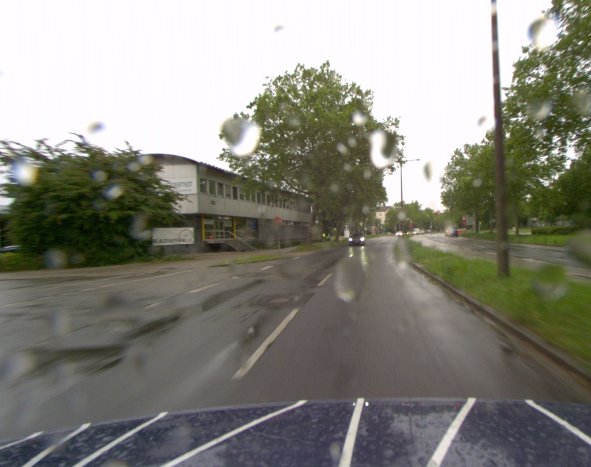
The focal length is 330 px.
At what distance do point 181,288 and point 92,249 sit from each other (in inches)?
576

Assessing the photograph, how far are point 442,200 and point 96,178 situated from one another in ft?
194

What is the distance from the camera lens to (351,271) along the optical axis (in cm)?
1379

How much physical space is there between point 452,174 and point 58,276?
197 feet

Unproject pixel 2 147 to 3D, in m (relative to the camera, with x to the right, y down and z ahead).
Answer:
(-17.71, -5.37, 24.84)

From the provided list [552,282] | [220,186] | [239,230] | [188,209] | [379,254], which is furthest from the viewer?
[239,230]

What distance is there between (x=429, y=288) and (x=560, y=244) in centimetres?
2253

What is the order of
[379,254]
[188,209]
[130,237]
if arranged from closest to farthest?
[379,254] → [130,237] → [188,209]

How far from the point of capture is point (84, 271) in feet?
69.6

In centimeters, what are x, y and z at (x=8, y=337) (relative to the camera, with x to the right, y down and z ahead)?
(-487, 183, 694)

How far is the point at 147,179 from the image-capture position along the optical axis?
2601cm

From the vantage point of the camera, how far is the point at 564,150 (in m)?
19.2

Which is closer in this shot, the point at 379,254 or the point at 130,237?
the point at 379,254

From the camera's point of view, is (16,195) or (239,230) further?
(239,230)

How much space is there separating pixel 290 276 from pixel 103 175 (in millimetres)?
16192

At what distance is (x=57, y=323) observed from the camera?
7804mm

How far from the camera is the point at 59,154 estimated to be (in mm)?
26047

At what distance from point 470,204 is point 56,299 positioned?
5985 centimetres

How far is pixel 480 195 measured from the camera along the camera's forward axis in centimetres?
4108

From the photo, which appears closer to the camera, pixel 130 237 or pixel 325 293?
pixel 325 293

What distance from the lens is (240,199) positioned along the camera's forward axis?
41.0 m

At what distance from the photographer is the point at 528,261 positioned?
13.7 m

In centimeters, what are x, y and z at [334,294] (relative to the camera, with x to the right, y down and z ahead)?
(113, 164, 878)
